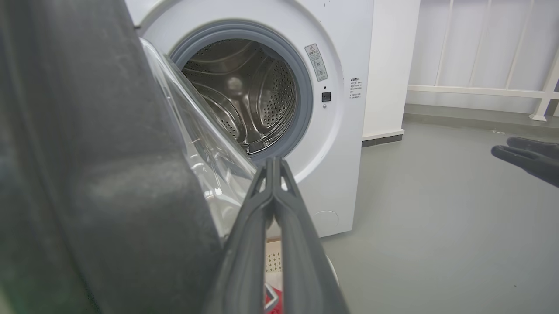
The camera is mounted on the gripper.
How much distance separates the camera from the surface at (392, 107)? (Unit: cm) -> The surface at (392, 107) lies at roughly 122.5 cm from the camera.
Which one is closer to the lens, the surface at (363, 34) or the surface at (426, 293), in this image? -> The nearer to the camera, of the surface at (363, 34) and the surface at (426, 293), is the surface at (363, 34).
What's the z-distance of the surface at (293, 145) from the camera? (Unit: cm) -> The surface at (293, 145) sits 55.0 cm from the camera.
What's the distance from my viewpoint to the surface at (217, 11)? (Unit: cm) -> The camera sees the surface at (217, 11) at a depth of 40.0 cm.
